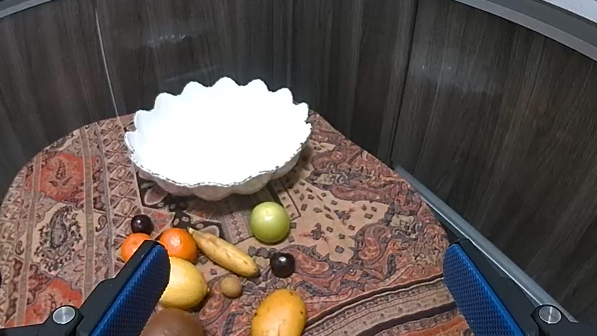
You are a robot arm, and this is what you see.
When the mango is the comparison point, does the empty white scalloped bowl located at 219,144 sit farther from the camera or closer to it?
Farther.
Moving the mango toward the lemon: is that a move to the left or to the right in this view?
Left.
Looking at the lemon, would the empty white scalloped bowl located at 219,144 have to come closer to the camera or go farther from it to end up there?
Closer.
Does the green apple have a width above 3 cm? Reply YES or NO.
YES.
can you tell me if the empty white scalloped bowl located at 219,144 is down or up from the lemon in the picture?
Up.
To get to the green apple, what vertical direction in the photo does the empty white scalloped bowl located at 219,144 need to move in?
Down.
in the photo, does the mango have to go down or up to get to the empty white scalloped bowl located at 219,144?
Up.
